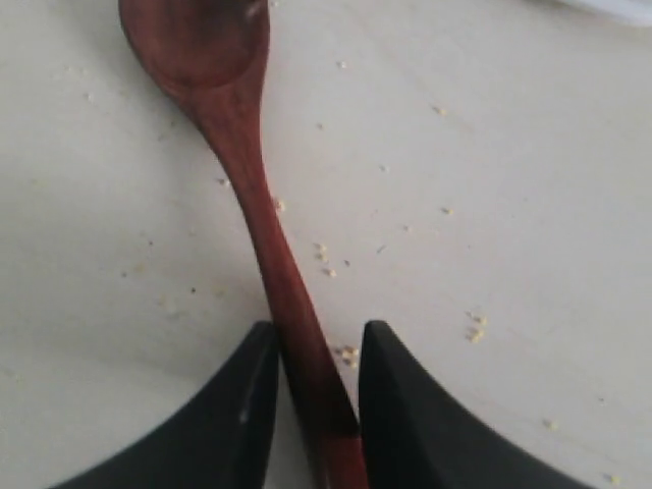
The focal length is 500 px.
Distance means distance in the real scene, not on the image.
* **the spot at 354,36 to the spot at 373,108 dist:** 2.5 cm.
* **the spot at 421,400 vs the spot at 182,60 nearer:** The spot at 421,400.
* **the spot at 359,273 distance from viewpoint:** 14.0 cm.
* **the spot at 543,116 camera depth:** 15.6 cm.
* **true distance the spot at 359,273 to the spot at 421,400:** 5.9 cm.
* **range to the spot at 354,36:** 15.8 cm.
